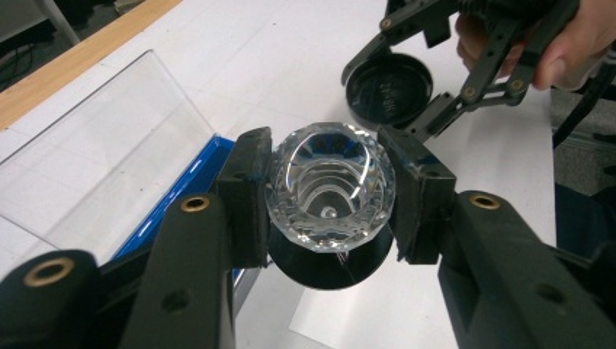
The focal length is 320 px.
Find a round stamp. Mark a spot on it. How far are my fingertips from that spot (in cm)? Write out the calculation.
Where the fingertips would meet: pixel (322, 161), depth ≈ 10.8 cm
Round stamp: pixel (330, 185), depth ≈ 9.8 cm
Ahead = object depth − fingertip depth = 9.8 − 10.8 = -1.0 cm
Right of the fingertips ≈ 0.2 cm
Down from the fingertips ≈ 0.8 cm
Total distance = √(ahead² + right² + down²) = √((-1.0)² + 0.2² + 0.8²) = 1.3 cm
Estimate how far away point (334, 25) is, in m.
0.416
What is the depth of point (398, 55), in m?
0.200
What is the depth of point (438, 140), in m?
0.288
